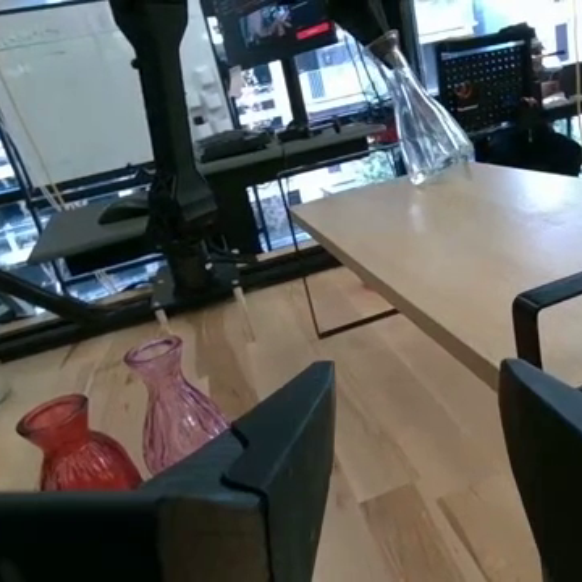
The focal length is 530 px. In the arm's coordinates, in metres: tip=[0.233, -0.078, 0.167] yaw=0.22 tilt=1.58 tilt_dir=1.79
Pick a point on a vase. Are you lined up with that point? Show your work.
Vase: pixel (419, 120)
Where the gripper would land if lowered straight down: below the image
Gap right in the image ~ 0.040 m
Gap up in the image ~ 0.394 m
Image right, in the arm's axes = (cos(yaw), sin(yaw)) = (cos(0.22), sin(0.22)) = (0.976, 0.218)
Image up, in the arm's axes = (-sin(yaw), cos(yaw)) = (-0.218, 0.976)
Move = gap right * image right + gap up * image up = 0.040 * (0.976, 0.218) + 0.394 * (-0.218, 0.976) = (-0.047, 0.393) m
Target = tip + move = (0.233, -0.078) + (-0.047, 0.393) = (0.186, 0.315) m
Distance to move = sqrt((-0.047)**2 + 0.393**2) = 0.396 m
Lined up (within 0.02 m)? 0.396 >= 0.02, so no
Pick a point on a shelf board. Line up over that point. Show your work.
Shelf board: pixel (522, 243)
Where the gripper would land if lowered straight down: below the image
Gap right in the image ~ 0.070 m
Gap up in the image ~ 0.188 m
Image right, in the arm's axes = (cos(yaw), sin(yaw)) = (cos(0.22), sin(0.22)) = (0.976, 0.218)
Image up, in the arm's axes = (-sin(yaw), cos(yaw)) = (-0.218, 0.976)
Move = gap right * image right + gap up * image up = 0.070 * (0.976, 0.218) + 0.188 * (-0.218, 0.976) = (0.027, 0.199) m
Target = tip + move = (0.233, -0.078) + (0.027, 0.199) = (0.260, 0.121) m
Distance to move = sqrt(0.027**2 + 0.199**2) = 0.201 m
Lined up to begin with (within 0.02 m)? 0.201 >= 0.02, so no
